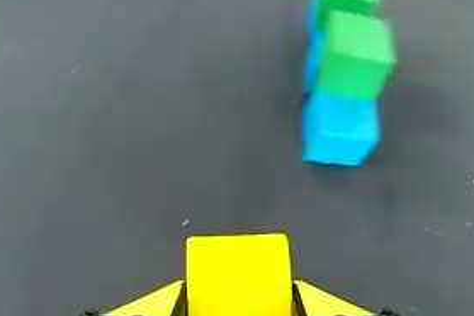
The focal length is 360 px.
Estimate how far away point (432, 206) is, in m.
0.18
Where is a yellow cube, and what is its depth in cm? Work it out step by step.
Position in the image: (235, 274)
Edges: (187, 286), (291, 286)
Apparent span = 291 − 187 = 104 px
Real span ≈ 3.1 cm
Depth = focal length × real span / apparent span = 360 × 3.1 / 104 = 10.7 cm
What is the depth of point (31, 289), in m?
0.14
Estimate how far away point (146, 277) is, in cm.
15.3
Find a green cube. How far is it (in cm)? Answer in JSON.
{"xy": [361, 50], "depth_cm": 14.8}
